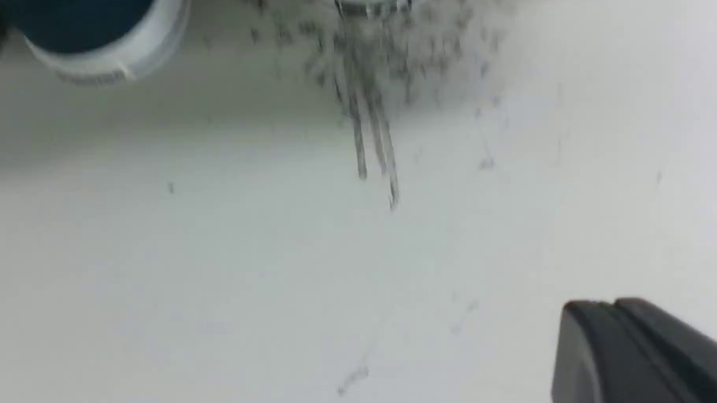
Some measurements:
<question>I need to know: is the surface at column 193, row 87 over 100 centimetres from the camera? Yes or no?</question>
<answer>No</answer>
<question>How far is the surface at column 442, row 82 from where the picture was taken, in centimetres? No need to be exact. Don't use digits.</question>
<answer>Thirty-seven centimetres</answer>
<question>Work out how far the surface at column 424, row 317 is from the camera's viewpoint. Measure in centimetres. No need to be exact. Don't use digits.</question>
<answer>Thirty-three centimetres</answer>
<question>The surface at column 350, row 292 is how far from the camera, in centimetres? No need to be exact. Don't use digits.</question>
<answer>Thirty-four centimetres</answer>
